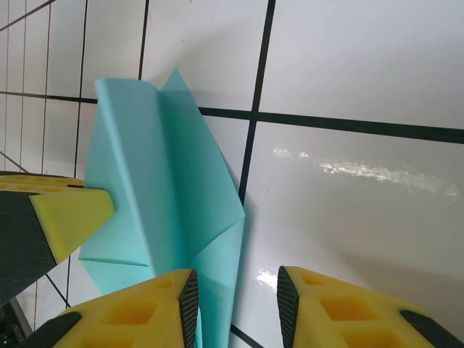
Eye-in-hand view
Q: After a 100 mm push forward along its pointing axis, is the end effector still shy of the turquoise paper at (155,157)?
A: no
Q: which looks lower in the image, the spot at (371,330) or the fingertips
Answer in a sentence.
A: The spot at (371,330) is lower in the image.
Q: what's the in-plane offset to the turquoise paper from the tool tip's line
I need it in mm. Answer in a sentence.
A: Along its own axes, the gripper should go toward the turquoise paper by 42 mm to the left and 14 mm up.
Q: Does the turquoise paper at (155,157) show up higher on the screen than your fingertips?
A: Yes.
